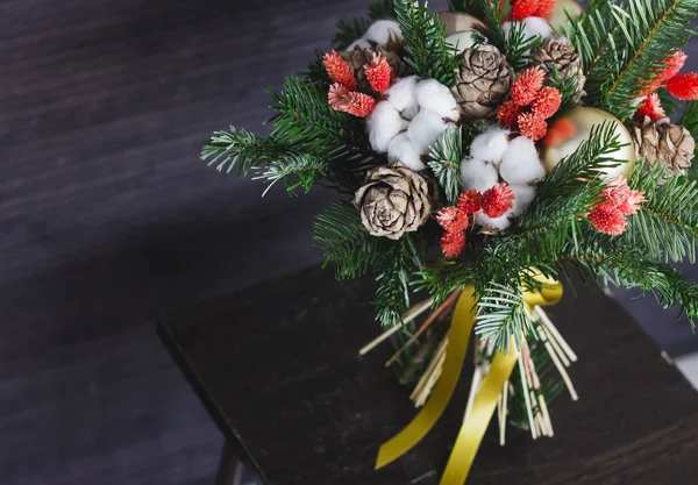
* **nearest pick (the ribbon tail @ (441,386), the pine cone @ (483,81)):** the pine cone
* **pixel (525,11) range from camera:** 1091 mm
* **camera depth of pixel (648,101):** 1067 mm
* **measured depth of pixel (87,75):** 1309 mm
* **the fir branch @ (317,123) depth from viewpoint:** 1062 mm
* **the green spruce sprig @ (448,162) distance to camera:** 1000 mm
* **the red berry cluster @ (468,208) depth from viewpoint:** 1004 mm
